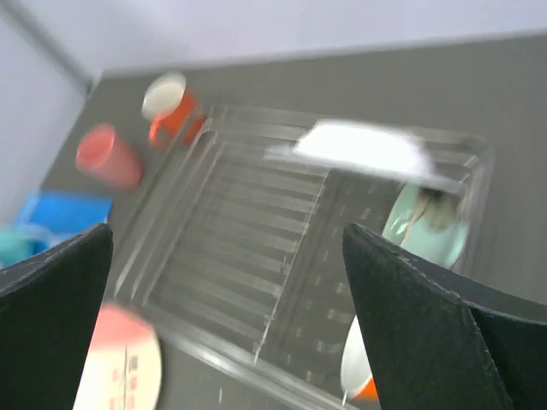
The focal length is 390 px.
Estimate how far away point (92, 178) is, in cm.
77.8
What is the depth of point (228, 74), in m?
0.78
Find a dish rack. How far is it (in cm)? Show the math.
Pixel: (233, 268)
Opposite edges: (212, 365), (307, 165)
Size in pixels = sqrt((307 - 212)**2 + (365 - 165)**2) = 221 px
Real size ~ 31.4 cm
Distance = focal length * real size / size in pixels = 390 * 31.4 / 221 = 55.4 cm
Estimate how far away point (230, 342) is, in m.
0.50
